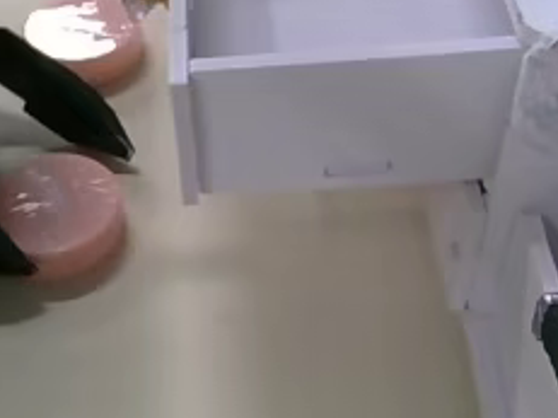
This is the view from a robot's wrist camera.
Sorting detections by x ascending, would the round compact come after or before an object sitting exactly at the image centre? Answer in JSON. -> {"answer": "before"}
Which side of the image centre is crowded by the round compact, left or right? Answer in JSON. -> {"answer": "left"}
